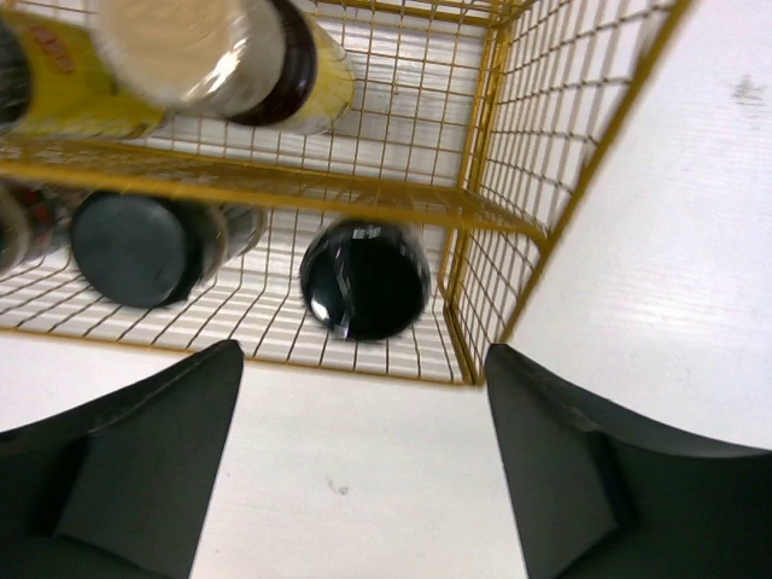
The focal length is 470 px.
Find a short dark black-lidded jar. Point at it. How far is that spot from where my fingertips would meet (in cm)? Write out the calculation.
Where the fingertips would meet: at (363, 351), depth ≈ 14.9 cm
Short dark black-lidded jar: at (366, 284), depth ≈ 14.4 cm
Ahead = object depth - fingertip depth = 14.4 - 14.9 = -0.5 cm
Right of the fingertips ≈ 0.1 cm
Down from the fingertips ≈ -2.1 cm
Straight-line distance = sqrt(ahead^2 + right^2 + down^2) = sqrt((-0.5)^2 + 0.1^2 + (-2.1)^2) = 2.2 cm
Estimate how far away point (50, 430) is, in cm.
7.8
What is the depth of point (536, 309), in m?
0.301
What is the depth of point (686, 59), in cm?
25.2
